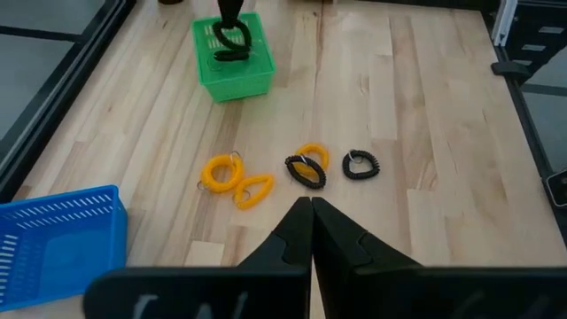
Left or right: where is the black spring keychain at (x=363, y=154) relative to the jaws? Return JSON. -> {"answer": "right"}
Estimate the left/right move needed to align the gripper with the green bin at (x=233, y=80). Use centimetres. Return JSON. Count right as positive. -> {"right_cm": -8.9}
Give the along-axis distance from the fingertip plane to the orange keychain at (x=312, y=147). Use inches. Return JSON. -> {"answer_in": 12.1}
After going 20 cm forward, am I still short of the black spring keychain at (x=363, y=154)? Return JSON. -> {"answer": true}
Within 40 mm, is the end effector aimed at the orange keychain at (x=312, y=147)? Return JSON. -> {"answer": false}
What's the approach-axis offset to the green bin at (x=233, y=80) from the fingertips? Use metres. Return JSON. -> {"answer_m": 0.341}
